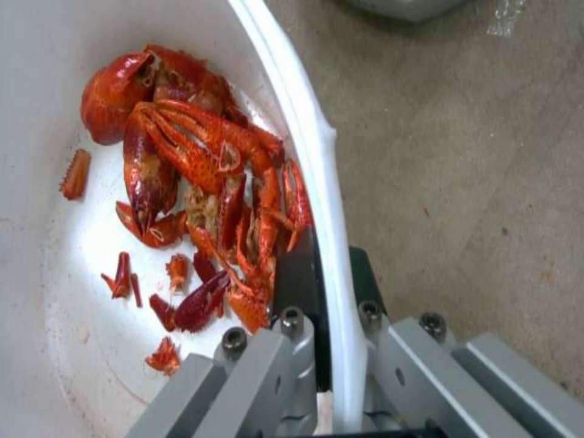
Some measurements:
**Find the depth of the surface at (52, 326). Don't use digits.**
nineteen centimetres

**What is the true 3D distance from the surface at (108, 72) to the surface at (258, 199)? Don't use digits.**
eleven centimetres

**Less than 10 centimetres from the camera: is that where the surface at (108, 72) is?**
no

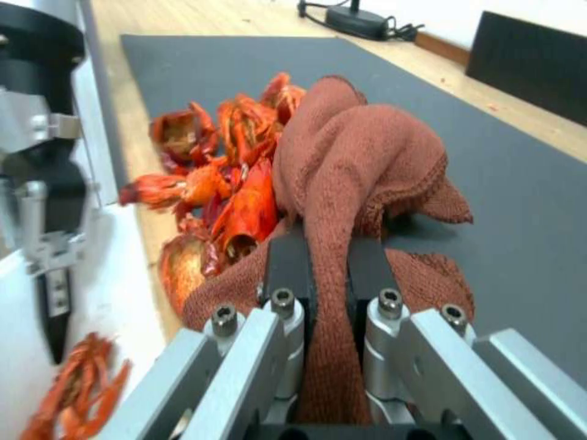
**Find the depth of the surface at (457, 127). Don't use digits.**
thirty-five centimetres

**What is the true 3D distance from the surface at (408, 293) to the surface at (457, 127)? Don't use digits.**
thirty centimetres

**Less than 7.1 centimetres from the camera: is that where the surface at (408, 293) is?**
no

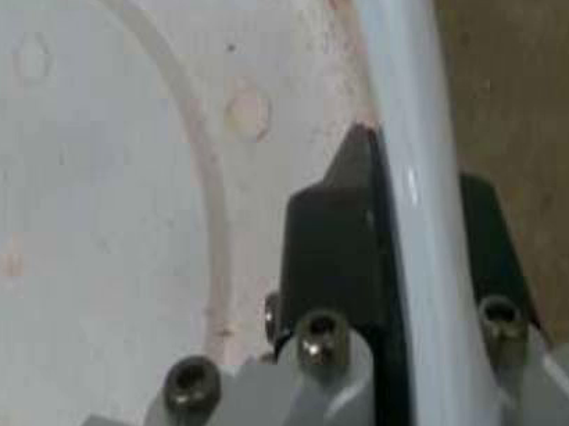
**Find the depth of the surface at (167, 133). Don't use digits.**
eighteen centimetres

**What is the true 3D distance from the surface at (167, 133) to the surface at (262, 32)? Don't use digits.**
three centimetres

**Less than 30 centimetres from the camera: is that where the surface at (207, 286) is?**
yes

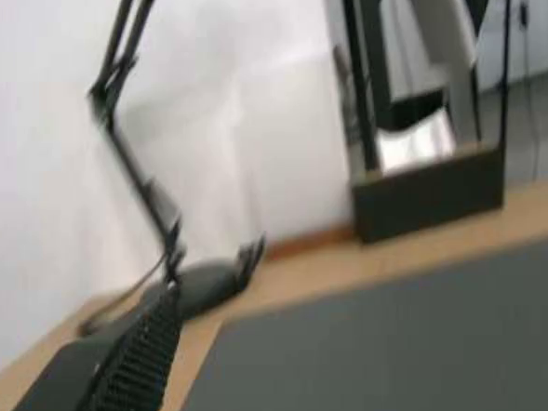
**Find the depth of the surface at (135, 136). Don't use digits.**
eighty-four centimetres

**What is the true 3D distance from the surface at (44, 52) to the surface at (261, 164)? Don't use digits.**
forty centimetres

**Less than 40 centimetres from the camera: is that where the surface at (273, 130) is?**
no

